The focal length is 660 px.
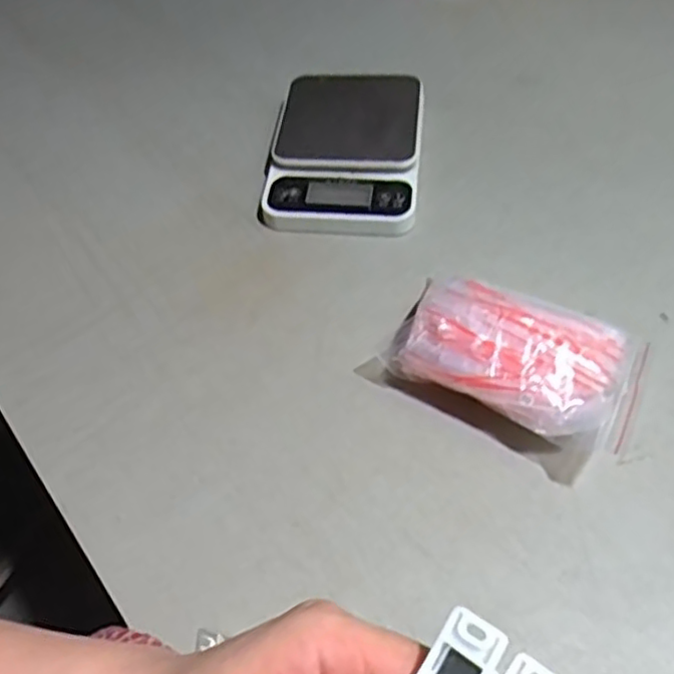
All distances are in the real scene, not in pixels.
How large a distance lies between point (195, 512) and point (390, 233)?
0.304m

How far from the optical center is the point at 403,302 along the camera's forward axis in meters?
0.574

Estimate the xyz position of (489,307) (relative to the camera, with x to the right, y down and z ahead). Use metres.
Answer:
(0.114, -0.022, 0.493)

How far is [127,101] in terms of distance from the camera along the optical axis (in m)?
0.818

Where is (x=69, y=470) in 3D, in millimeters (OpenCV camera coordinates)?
(-204, 102, 504)

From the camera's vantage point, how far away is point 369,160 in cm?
63.6

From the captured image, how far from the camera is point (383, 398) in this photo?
0.522 meters

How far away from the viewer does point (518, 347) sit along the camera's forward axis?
0.474 m

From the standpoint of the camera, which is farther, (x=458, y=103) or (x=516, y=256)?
(x=458, y=103)

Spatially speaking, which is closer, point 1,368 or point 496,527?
point 496,527

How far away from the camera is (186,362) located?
56.0 cm

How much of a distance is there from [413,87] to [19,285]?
439mm

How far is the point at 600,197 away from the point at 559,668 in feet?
1.400

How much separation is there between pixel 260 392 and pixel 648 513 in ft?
0.985

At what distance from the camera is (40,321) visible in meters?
0.590

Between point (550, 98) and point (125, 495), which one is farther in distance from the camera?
point (550, 98)

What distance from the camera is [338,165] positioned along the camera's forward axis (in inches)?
25.12

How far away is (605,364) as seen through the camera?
1.533 feet

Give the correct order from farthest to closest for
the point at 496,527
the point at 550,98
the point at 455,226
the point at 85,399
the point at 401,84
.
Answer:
the point at 550,98
the point at 401,84
the point at 455,226
the point at 85,399
the point at 496,527

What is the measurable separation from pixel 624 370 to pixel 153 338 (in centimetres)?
37.9

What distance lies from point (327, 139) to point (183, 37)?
0.371 meters

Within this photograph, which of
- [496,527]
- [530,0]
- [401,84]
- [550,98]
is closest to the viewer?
[496,527]

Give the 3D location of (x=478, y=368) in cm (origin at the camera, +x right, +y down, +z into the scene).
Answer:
(10.2, 2.3, 47.6)
